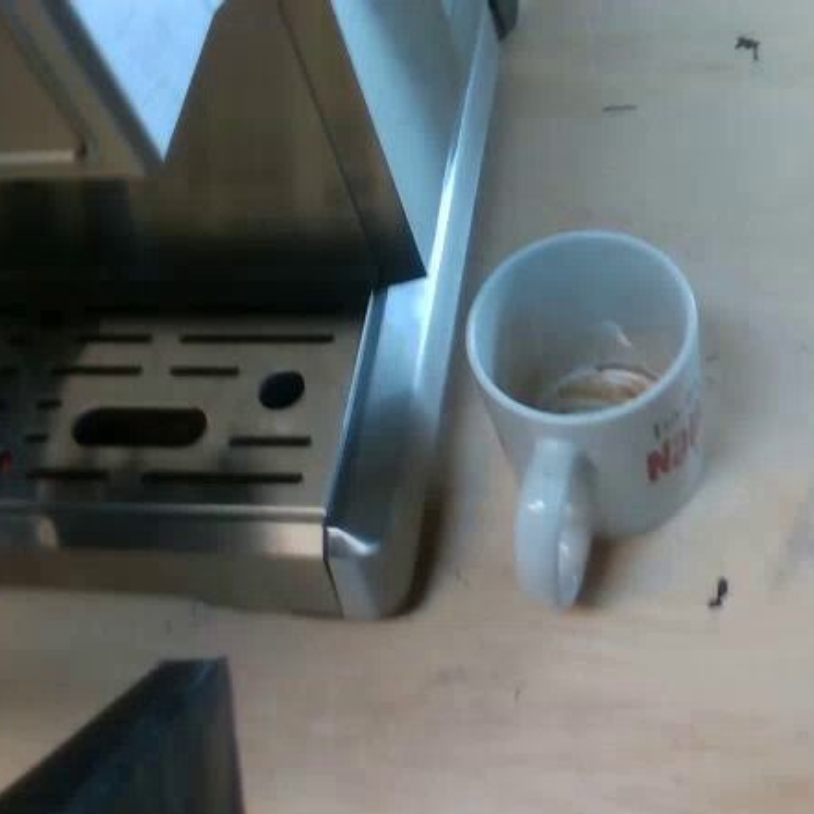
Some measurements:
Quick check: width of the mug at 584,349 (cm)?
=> My estimate is 7.7 centimetres.
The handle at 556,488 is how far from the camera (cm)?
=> The camera is 38.2 centimetres from the handle at 556,488.
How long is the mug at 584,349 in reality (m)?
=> It comes to about 0.121 metres.
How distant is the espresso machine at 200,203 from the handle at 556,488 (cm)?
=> The distance is about 18.7 centimetres.
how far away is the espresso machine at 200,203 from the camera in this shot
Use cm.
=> The camera is 44.4 centimetres from the espresso machine at 200,203.
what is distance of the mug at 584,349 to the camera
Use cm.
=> It's roughly 46.0 centimetres from the lens.
